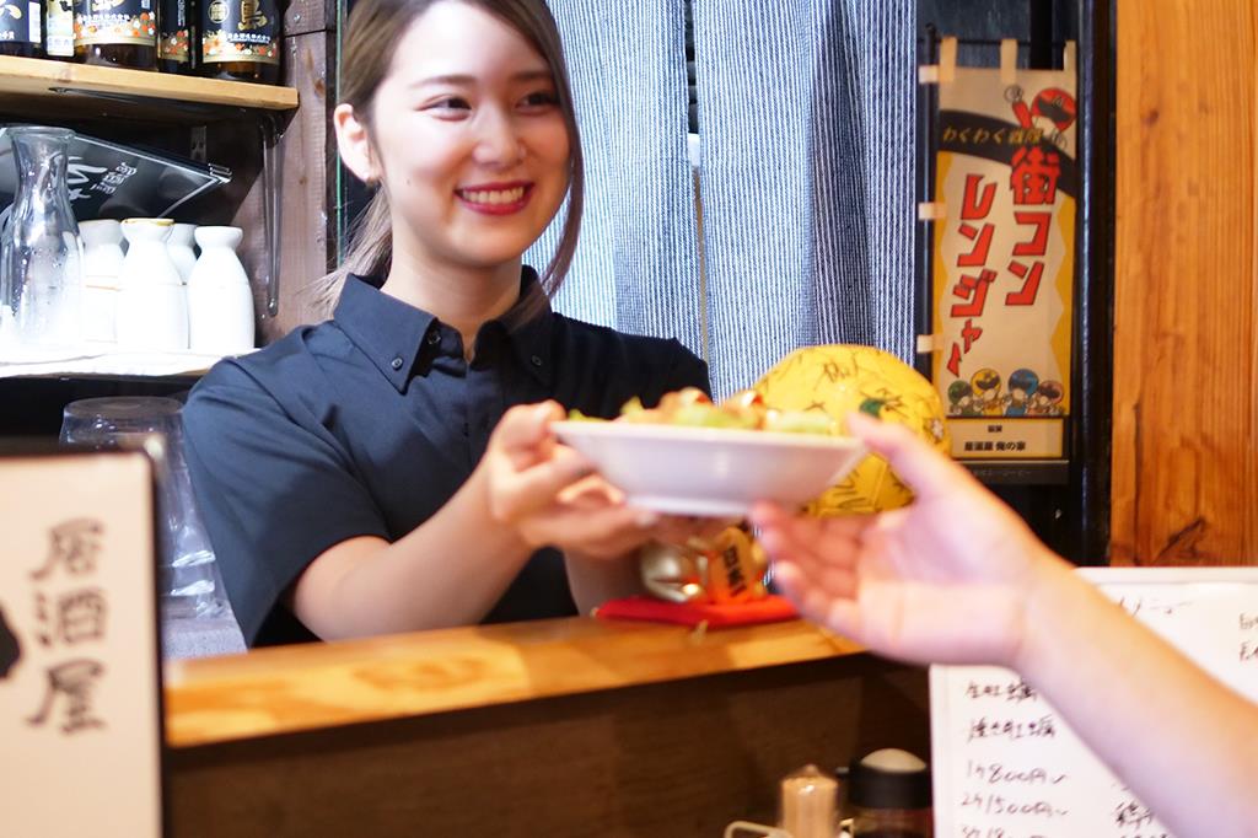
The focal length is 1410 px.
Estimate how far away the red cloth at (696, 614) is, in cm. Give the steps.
Edge pixels: (594, 612), (797, 611)
Physical size ≈ 18.0 cm
Size in pixels = sqrt((797 - 594)^2 + (612 - 611)^2) = 203 px
Distance from the camera = focal length * physical size / size in pixels = 1410 * 18.0 / 203 = 125.0 cm
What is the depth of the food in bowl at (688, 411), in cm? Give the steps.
Edge pixels: (568, 412), (844, 429)
Physical size ≈ 20.2 cm
Size in pixels = sqrt((844 - 568)^2 + (429 - 412)^2) = 277 px
Distance from the camera = focal length * physical size / size in pixels = 1410 * 20.2 / 277 = 102.8 cm
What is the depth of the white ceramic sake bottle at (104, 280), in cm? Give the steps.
Edge pixels: (100, 220), (106, 342)
Physical size ≈ 21.7 cm
Size in pixels = sqrt((106 - 100)^2 + (342 - 220)^2) = 122 px
Distance from the camera = focal length * physical size / size in pixels = 1410 * 21.7 / 122 = 250.8 cm
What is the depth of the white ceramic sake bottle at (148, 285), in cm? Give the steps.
Edge pixels: (152, 218), (152, 349)
Physical size ≈ 23.1 cm
Size in pixels = 349 - 218 = 131 px
Distance from the camera = focal length * physical size / size in pixels = 1410 * 23.1 / 131 = 248.6 cm
